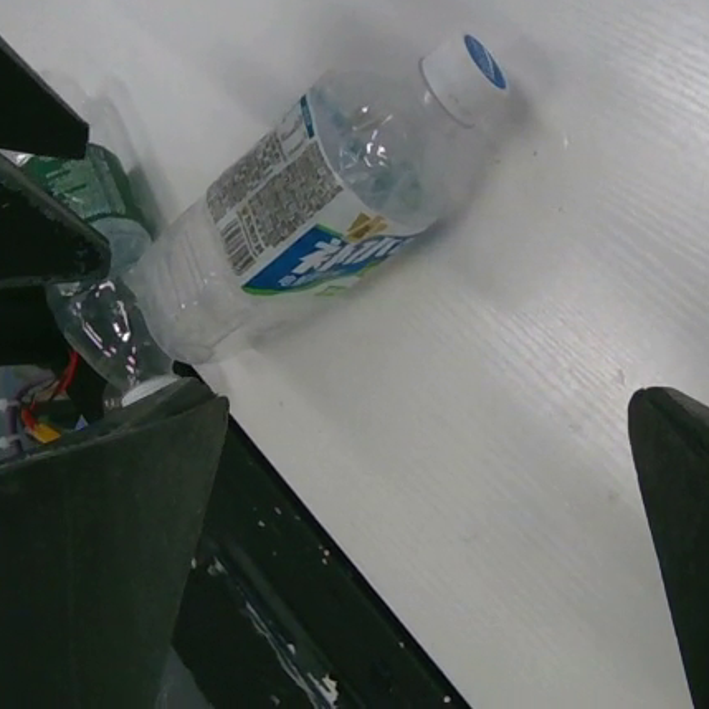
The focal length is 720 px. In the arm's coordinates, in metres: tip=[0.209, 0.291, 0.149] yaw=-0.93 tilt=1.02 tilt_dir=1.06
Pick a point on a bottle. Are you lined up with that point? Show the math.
Bottle: pixel (336, 189)
Spot straight below the gripper: (636, 365)
Gap right in the picture ≈ -0.094 m
Gap up in the picture ≈ 0.065 m
Picture right, in the arm's axes = (cos(yaw), sin(yaw)) = (cos(-0.93), sin(-0.93)) = (0.598, -0.802)
Picture up, in the arm's axes = (-sin(yaw), cos(yaw)) = (0.802, 0.598)
Move = gap right · picture right + gap up · picture up = -0.094 · (0.598, -0.802) + 0.065 · (0.802, 0.598) = (-0.004, 0.114) m
New position = tip + move = (0.209, 0.291) + (-0.004, 0.114) = (0.205, 0.405) m
Distance to move = √((-0.004)² + 0.114²) = 0.114 m
Lined up (within 0.02 m)? 0.114 ≥ 0.02, so no
